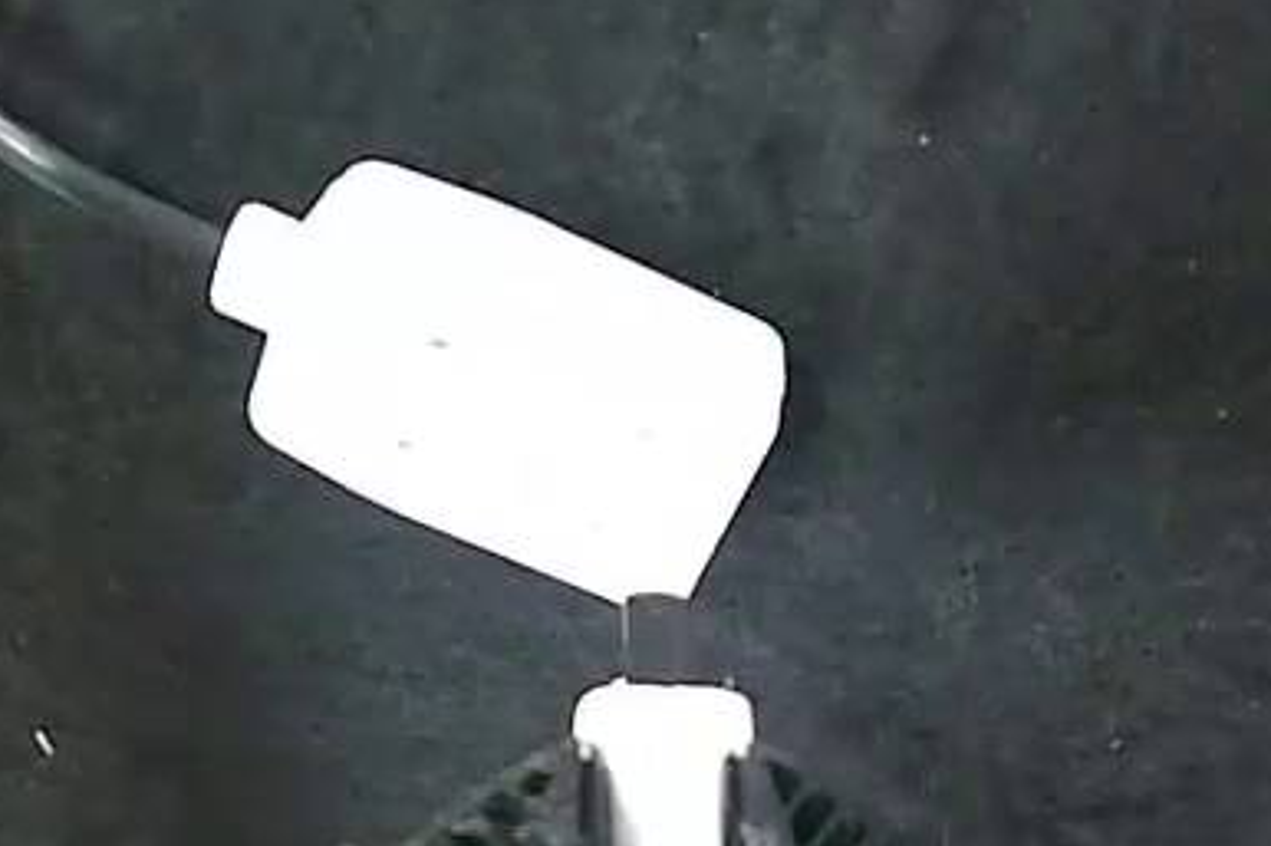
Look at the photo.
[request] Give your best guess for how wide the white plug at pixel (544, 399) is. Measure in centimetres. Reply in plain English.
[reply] The white plug at pixel (544, 399) is roughly 3.2 centimetres across.
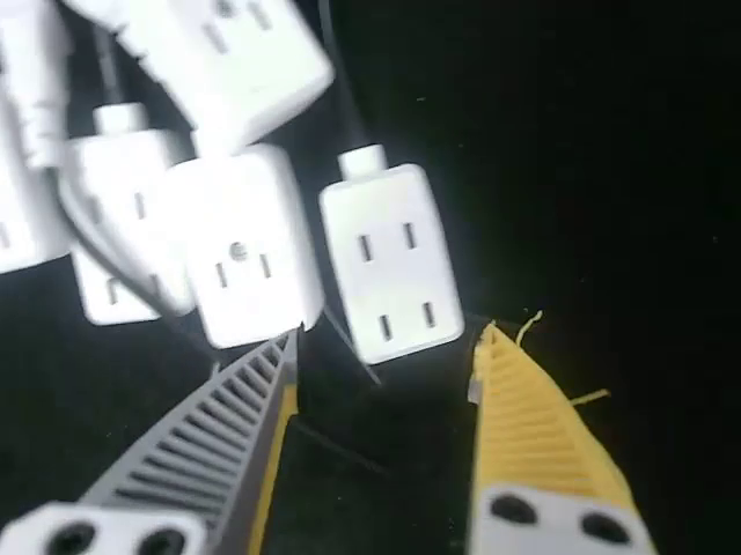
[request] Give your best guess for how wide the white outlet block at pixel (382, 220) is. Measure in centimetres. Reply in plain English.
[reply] The white outlet block at pixel (382, 220) is roughly 2.9 centimetres across.
